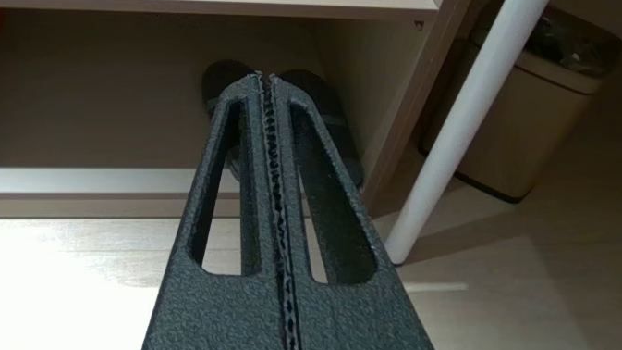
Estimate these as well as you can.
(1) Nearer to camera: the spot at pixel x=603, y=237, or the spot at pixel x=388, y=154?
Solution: The spot at pixel x=388, y=154
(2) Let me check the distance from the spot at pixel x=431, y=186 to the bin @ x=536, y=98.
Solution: 27.4 cm
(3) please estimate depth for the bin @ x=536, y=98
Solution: 100.5 cm
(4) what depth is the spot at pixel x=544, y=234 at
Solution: 112.6 cm
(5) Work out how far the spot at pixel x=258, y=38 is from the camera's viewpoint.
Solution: 119.2 cm
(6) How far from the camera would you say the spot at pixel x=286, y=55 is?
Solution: 118.2 cm
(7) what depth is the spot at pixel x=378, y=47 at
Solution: 92.5 cm
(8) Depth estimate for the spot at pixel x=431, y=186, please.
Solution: 86.2 cm
